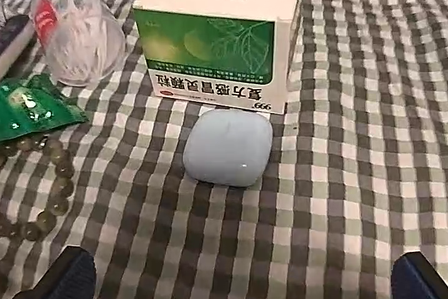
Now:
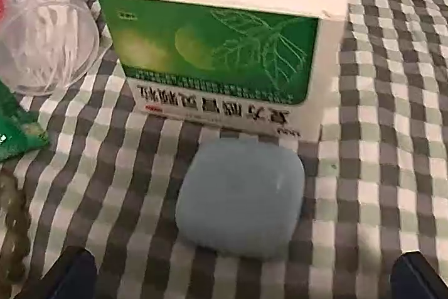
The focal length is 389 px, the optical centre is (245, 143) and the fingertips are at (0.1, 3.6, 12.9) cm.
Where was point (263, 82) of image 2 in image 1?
[243, 68]
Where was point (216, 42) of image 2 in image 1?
[211, 40]
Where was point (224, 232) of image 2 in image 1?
[217, 171]
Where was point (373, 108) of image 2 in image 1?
[325, 90]
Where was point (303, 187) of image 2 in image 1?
[271, 141]
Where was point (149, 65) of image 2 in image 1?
[166, 58]
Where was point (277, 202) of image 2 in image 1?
[253, 147]
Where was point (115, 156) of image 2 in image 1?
[138, 126]
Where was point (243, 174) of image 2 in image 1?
[229, 130]
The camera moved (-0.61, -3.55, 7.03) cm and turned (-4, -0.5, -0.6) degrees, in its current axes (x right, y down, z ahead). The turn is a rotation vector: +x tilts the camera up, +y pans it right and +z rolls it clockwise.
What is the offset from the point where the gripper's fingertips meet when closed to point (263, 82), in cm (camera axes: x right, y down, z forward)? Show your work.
In image 1: (243, 68)
Lens distortion: small
Without the rotation = (243, 68) rotated by (4, 0.5, 0.6) degrees = (247, 39)
Parallax in y = 39 - 82 = -43 px
Pixels from centre = 39 - 143 = -104 px
Depth = (focal length * move down - pixels from centre * move ahead) / parallax = (389 * (-3.55) - (-104) * 7.03) / (-43) = (-1380.95 - (-731.12)) / (-43) = -649.83 / (-43) = 15.1 cm
Right of the camera = (x - centre x) * depth / focal length = (263 - 245) * 15.1 / 389 = 0.7 cm
Down from the camera = (y - centre y) * depth / focal length = (82 - 143) * 15.1 / 389 = -2.4 cm
From the fingertips = (right, down, depth) - fingertips = (0.7, -2.4, 15.1) - (0.1, 3.6, 12.9) = (0.6, -6.0, 2.2) cm
Is that point where the fingertips would close? no
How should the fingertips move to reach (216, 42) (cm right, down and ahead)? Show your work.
In image 1: (211, 40)
Lens distortion: small
Without the rotation = (211, 40) rotated by (4, 0.5, 0.6) degrees = (215, 10)
Parallax in y = 10 - 42 = -32 px
Pixels from centre = 10 - 143 = -133 px
Depth = (focal length * move down - pixels from centre * move ahead) / parallax = (389 * (-3.55) - (-133) * 7.03) / (-32) = (-1380.95 - (-934.99)) / (-32) = -445.96 / (-32) = 13.9 cm
Right of the camera = (x - centre x) * depth / focal length = (216 - 245) * 13.9 / 389 = -1.0 cm
Down from the camera = (y - centre y) * depth / focal length = (42 - 143) * 13.9 / 389 = -3.6 cm
From the fingertips = (right, down, depth) - fingertips = (-1.0, -3.6, 13.9) - (0.1, 3.6, 12.9) = (-1.1, -7.2, 1.0) cm
Is that point where the fingertips would close? no
